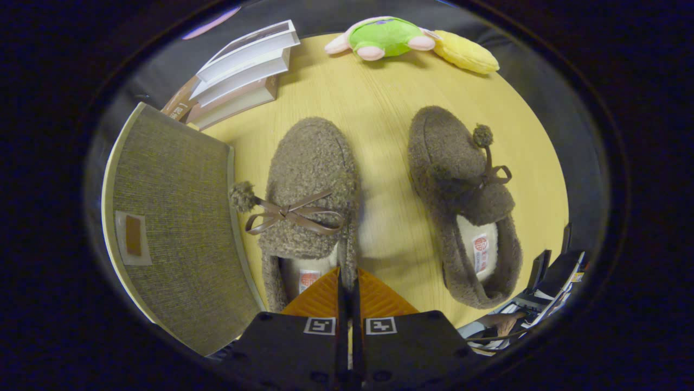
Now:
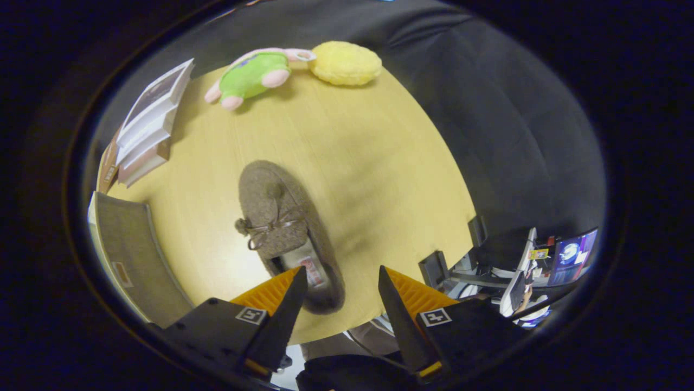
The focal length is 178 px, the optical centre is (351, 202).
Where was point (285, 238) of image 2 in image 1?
[492, 200]
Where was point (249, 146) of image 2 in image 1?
[394, 99]
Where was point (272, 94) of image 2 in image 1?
[404, 60]
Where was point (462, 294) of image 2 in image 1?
[501, 311]
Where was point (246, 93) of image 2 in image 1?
[386, 49]
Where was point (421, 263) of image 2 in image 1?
[531, 261]
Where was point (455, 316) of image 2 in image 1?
on the gripper
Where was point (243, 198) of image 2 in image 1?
[424, 142]
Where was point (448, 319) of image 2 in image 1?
on the gripper
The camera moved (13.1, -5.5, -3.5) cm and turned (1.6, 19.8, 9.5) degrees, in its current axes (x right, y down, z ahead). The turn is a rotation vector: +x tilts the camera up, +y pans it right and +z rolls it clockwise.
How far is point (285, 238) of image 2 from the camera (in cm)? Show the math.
Same point in image 1: (492, 200)
Lens distortion: too large to triangulate
Depth ≈ 16.9 cm
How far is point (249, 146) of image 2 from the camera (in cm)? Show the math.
Same point in image 1: (394, 99)
Lens distortion: too large to triangulate
Depth ≈ 25.1 cm
